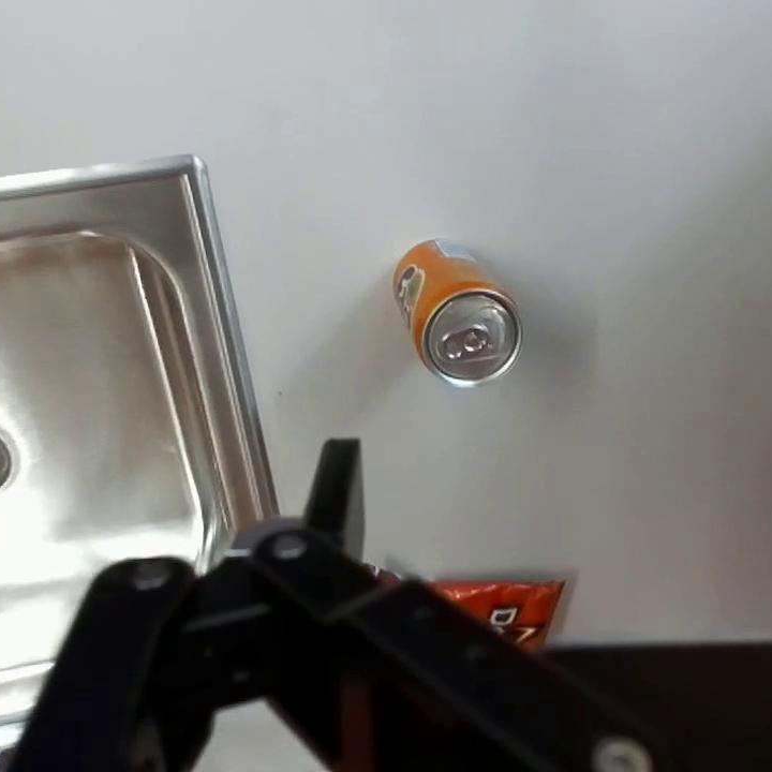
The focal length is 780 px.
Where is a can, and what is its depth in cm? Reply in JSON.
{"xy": [458, 309], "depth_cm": 39.5}
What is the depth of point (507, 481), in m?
0.556
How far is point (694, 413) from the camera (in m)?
0.558
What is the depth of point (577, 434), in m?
0.550
